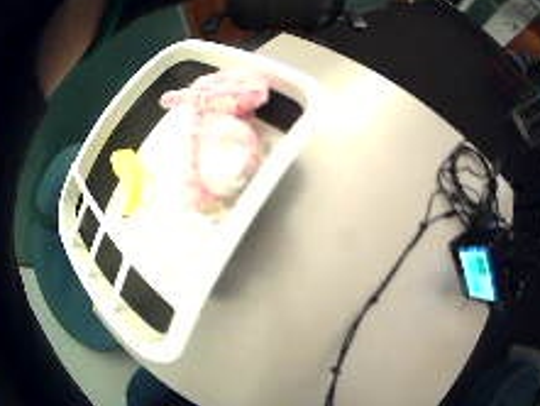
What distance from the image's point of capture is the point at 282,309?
274mm

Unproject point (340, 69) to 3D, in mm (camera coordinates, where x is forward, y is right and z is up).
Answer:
(365, 148, 302)

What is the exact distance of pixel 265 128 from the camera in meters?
0.269

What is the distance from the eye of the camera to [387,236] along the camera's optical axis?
0.920ft

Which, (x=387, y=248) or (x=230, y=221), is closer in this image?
(x=230, y=221)

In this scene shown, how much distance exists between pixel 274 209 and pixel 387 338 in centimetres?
29.2

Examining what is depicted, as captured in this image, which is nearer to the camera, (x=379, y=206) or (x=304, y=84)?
(x=304, y=84)

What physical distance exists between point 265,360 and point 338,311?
0.469 ft

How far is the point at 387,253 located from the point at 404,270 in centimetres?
4.8

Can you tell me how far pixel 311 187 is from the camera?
31.0 cm

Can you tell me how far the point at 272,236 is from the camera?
30.0cm

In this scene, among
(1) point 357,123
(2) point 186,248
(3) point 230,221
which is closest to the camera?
(3) point 230,221

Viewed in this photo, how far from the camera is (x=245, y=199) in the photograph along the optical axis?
17.0 centimetres

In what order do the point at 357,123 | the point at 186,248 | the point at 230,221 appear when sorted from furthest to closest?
the point at 357,123 > the point at 186,248 > the point at 230,221

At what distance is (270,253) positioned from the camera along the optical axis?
0.295 m

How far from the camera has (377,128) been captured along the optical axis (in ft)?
1.062

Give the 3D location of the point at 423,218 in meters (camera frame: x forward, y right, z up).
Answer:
(0.278, 0.265, -0.031)

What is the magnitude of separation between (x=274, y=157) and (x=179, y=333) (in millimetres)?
171

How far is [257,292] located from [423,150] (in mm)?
398

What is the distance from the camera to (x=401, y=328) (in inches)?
9.63

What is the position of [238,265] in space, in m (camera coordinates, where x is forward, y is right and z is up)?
(0.296, -0.050, -0.094)

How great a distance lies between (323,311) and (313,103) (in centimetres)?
28.3

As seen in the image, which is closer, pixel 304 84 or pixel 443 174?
pixel 304 84
